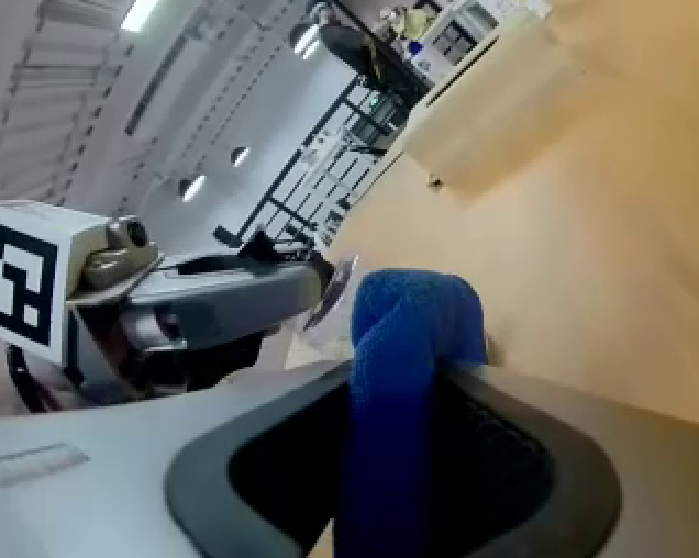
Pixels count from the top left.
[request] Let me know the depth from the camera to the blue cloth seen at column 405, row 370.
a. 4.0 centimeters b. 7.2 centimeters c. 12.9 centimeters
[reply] b
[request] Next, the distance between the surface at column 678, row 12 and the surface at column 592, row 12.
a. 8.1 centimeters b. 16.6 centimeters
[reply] b
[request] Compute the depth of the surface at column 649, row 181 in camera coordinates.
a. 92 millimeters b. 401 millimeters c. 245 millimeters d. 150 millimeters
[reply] d
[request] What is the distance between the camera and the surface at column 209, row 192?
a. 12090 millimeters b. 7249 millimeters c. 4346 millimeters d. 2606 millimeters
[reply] c
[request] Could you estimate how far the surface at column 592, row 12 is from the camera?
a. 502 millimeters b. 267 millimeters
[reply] b
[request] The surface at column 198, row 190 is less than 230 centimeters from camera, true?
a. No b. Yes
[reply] a
